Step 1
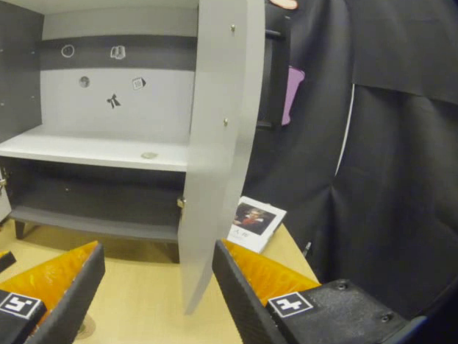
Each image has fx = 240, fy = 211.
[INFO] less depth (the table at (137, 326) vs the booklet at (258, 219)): The table.
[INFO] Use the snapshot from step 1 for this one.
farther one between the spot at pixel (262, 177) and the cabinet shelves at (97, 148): The spot at pixel (262, 177).
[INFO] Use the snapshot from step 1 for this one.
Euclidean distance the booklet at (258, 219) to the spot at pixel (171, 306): 38.5 cm.
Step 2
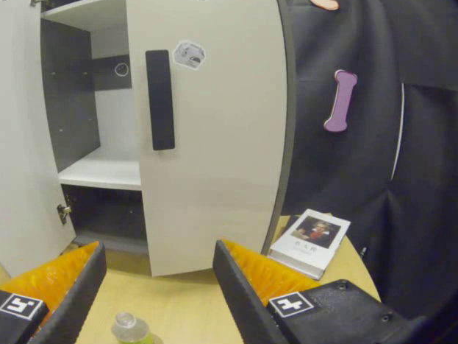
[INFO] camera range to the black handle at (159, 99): 29.6 cm.
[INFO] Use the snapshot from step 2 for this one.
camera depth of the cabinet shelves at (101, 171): 46.7 cm.
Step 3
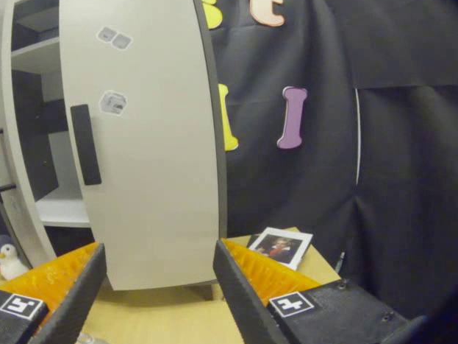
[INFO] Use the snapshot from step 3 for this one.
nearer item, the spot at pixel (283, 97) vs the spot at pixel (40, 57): The spot at pixel (40, 57).
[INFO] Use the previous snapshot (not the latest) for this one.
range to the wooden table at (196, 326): 43.5 cm.
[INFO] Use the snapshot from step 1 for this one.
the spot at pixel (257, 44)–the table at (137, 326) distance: 56.9 cm.
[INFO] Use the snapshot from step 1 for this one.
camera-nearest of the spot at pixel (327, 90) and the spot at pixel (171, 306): The spot at pixel (171, 306).
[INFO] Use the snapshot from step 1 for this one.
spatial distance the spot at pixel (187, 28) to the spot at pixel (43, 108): 49.8 cm.
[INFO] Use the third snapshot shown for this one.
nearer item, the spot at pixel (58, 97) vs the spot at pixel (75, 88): The spot at pixel (75, 88).
